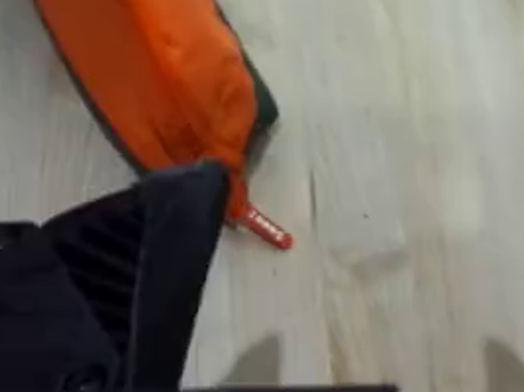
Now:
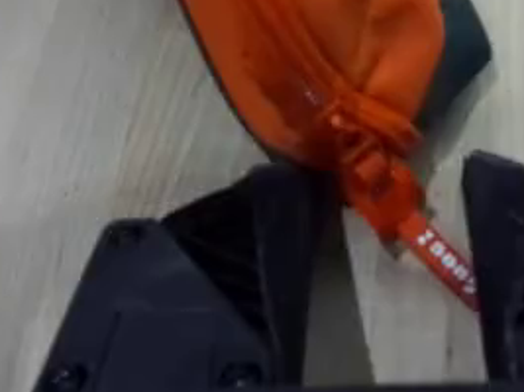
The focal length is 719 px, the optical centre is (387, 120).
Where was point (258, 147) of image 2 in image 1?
[140, 172]
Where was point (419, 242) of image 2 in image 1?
[251, 217]
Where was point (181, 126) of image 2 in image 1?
[81, 162]
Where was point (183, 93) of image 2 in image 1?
[78, 140]
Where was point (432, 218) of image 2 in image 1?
[256, 204]
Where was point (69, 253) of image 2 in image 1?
hidden
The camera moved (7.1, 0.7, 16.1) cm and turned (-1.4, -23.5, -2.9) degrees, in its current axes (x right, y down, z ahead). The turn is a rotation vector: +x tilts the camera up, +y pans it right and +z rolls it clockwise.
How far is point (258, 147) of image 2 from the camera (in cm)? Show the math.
In image 1: (140, 172)
Lens distortion: small
Without the rotation = (140, 172) rotated by (1.4, 23.5, 2.9) degrees = (442, 147)
Shift in x = 442 − 258 = 184 px
Pixels from centre = 442 − 387 = 55 px
Depth = (focal length × move right − pixels from centre × move ahead) ÷ shift = (719 × 7.1 − 55 × 16.1) ÷ 184 = (5104.9 − 885.5) ÷ 184 = 4219.4 ÷ 184 = 22.9 cm
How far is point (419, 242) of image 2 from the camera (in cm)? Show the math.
In image 1: (251, 217)
Lens distortion: small
Without the rotation = (251, 217) rotated by (1.4, 23.5, 2.9) degrees = (546, 200)
Shift in x = 546 − 419 = 127 px
Pixels from centre = 546 − 387 = 159 px
Depth = (focal length × move right − pixels from centre × move ahead) ÷ shift = (719 × 7.1 − 159 × 16.1) ÷ 127 = (5104.9 − 2559.9) ÷ 127 = 2545 ÷ 127 = 20.0 cm
